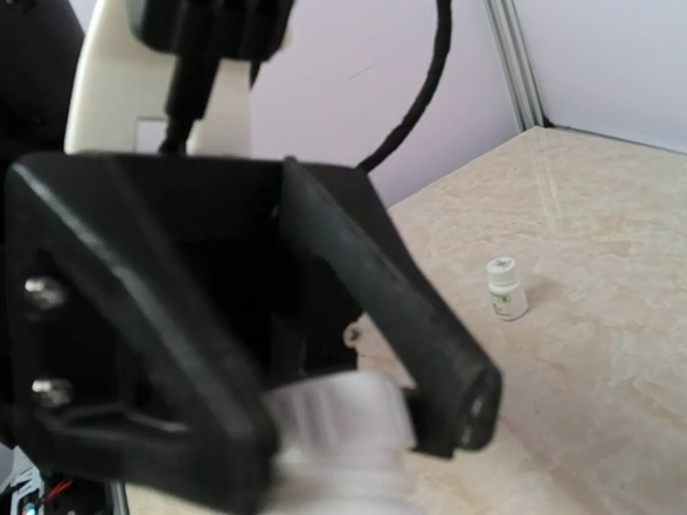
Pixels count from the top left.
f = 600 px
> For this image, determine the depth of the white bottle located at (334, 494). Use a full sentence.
Seen from the camera, the white bottle located at (334, 494) lies at a depth of 3.2 in.
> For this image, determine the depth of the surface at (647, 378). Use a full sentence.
Seen from the camera, the surface at (647, 378) lies at a depth of 15.9 in.
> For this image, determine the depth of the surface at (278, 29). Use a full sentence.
Seen from the camera, the surface at (278, 29) lies at a depth of 5.0 in.
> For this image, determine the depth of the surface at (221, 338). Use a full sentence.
Seen from the camera, the surface at (221, 338) lies at a depth of 3.1 in.
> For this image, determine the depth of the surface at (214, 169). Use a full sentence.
Seen from the camera, the surface at (214, 169) lies at a depth of 5.3 in.
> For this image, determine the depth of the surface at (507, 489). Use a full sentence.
Seen from the camera, the surface at (507, 489) lies at a depth of 14.7 in.
